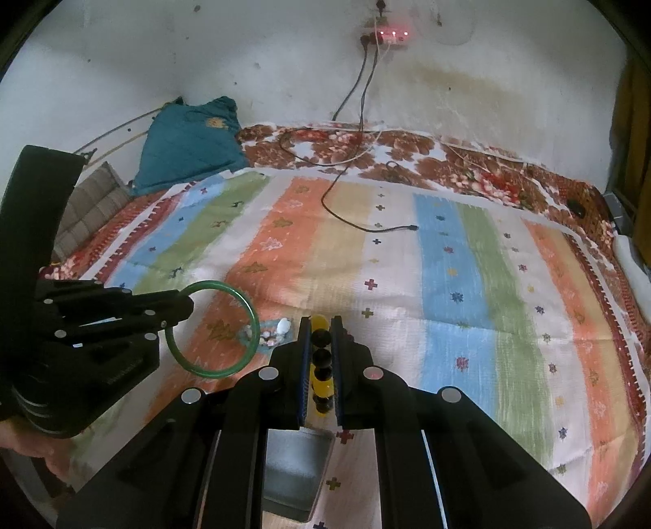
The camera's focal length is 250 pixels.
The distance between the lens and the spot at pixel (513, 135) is 657 millimetres.
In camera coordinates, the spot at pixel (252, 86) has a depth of 824 millimetres.
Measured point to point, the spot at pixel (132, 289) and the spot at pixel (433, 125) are 1035 millimetres apart.
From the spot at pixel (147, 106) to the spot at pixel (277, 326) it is 1134 millimetres.
